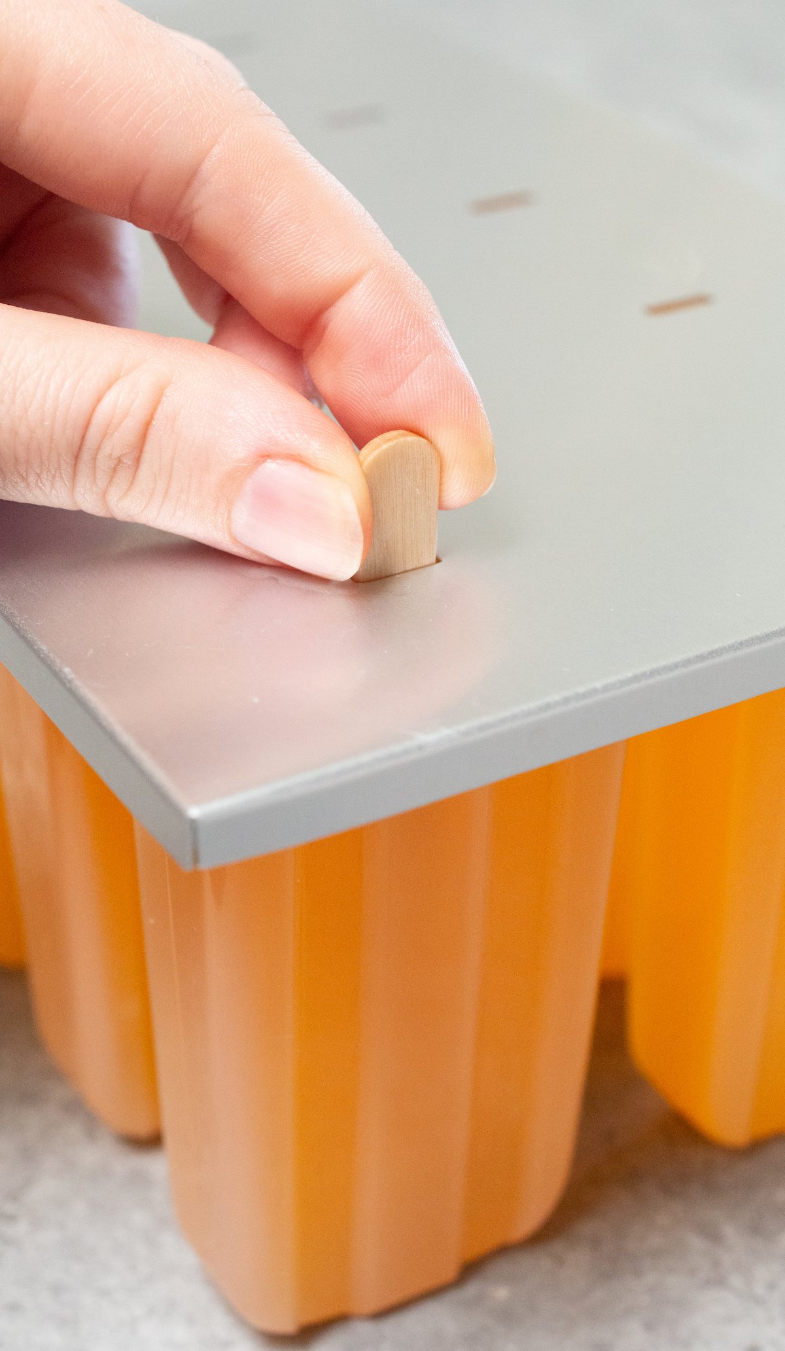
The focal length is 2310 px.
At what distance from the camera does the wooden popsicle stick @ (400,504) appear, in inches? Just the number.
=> 11.5
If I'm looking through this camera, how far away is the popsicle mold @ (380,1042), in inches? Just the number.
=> 12.5
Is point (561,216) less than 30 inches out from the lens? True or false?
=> true
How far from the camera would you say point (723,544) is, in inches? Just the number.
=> 12.0
